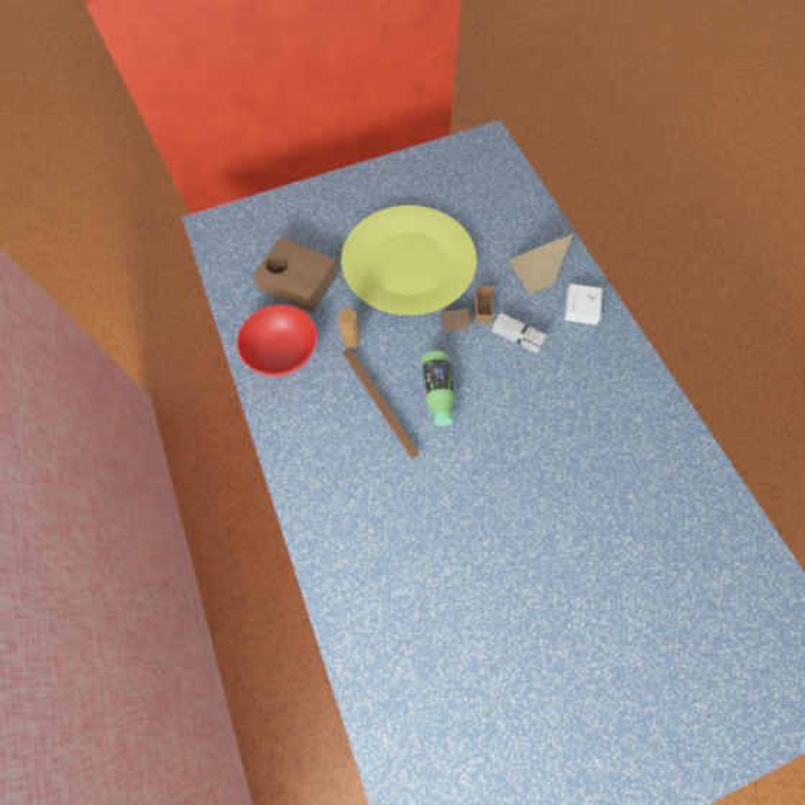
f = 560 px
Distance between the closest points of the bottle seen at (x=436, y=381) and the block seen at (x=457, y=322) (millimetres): 66 millimeters
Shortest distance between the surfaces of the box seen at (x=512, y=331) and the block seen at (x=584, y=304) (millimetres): 69 millimeters
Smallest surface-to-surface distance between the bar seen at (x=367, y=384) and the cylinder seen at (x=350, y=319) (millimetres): 9 millimeters
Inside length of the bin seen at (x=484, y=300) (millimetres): 62 millimeters
